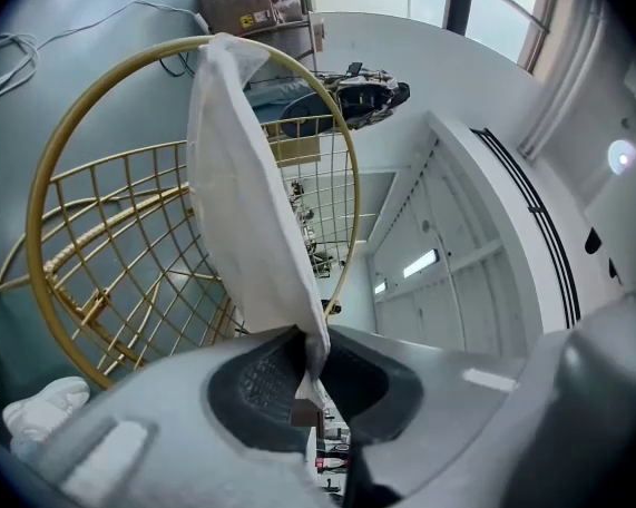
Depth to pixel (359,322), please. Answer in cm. 509.9 centimeters.
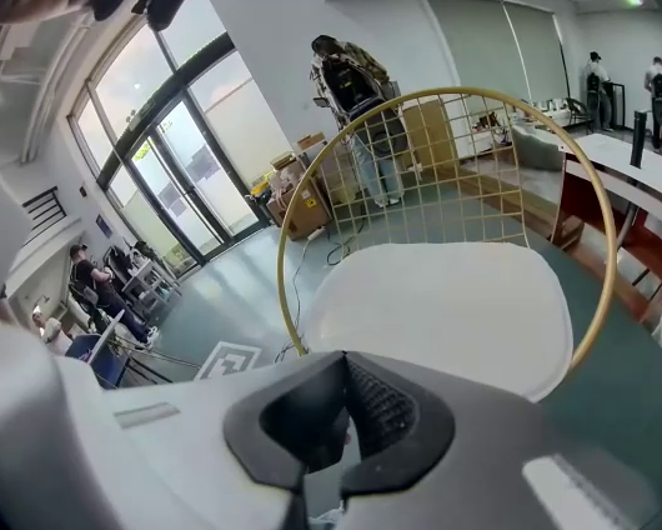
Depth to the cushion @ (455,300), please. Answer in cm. 23.3 centimeters.
